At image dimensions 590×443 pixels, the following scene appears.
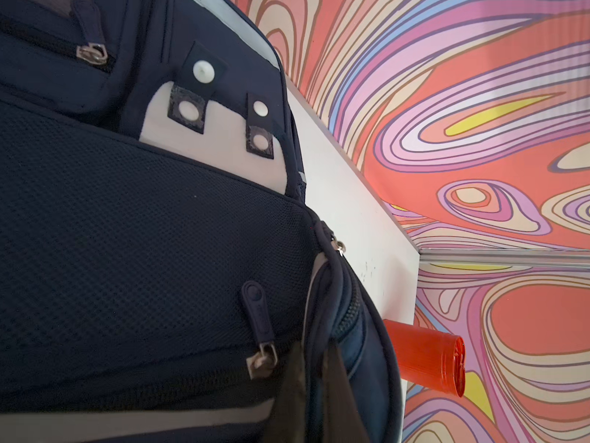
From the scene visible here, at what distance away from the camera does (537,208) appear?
52.4 cm

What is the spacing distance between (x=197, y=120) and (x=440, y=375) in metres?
0.535

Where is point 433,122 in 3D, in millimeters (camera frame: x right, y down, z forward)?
(246, -164, 433)

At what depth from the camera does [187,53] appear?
0.558 ft

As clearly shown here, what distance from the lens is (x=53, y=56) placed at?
124 millimetres

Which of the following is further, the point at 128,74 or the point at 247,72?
the point at 247,72

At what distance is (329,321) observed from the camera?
90 mm

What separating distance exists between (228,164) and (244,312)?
0.293 ft

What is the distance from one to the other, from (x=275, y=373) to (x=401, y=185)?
22.15 inches

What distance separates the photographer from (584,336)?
0.529 metres

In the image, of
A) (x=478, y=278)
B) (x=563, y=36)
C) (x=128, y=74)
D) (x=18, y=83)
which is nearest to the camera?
(x=18, y=83)

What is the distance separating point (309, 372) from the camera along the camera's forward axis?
7.9 centimetres

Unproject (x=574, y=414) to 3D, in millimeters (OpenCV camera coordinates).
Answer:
(565, 365, 491)

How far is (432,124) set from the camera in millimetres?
435

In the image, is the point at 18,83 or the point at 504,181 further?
the point at 504,181

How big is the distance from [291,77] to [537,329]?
772 millimetres

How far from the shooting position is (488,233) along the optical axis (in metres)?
0.644

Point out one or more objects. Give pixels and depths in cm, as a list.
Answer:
- backpack (118, 249): 10.6 cm
